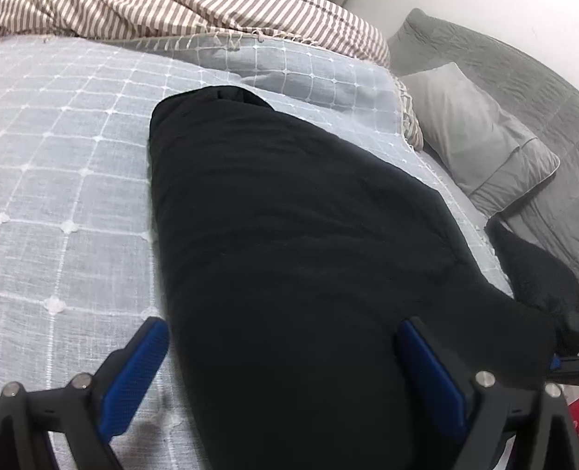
Give me the range from the camera to the spot at x=96, y=133.
a: 0.262 metres b: 0.131 metres c: 0.524 metres d: 0.065 metres
=> a
the depth at the spot at x=248, y=32?
a: 0.269 metres b: 0.130 metres c: 0.557 metres
=> c
What is the distance between the camera and the spot at x=497, y=279?
a: 0.477 metres b: 0.942 metres
=> a
I'd like the distance from the camera to the spot at x=291, y=415.
a: 0.090 metres b: 0.045 metres c: 0.181 metres d: 0.362 metres
=> a
How far would I have to move to get from the spot at x=497, y=279 to the spot at x=323, y=2 in a straight line?
a: 0.921 metres b: 0.209 metres c: 0.439 metres
=> a
Which is farther out, the spot at x=323, y=2 or the spot at x=312, y=306?
a: the spot at x=323, y=2 b: the spot at x=312, y=306
=> a
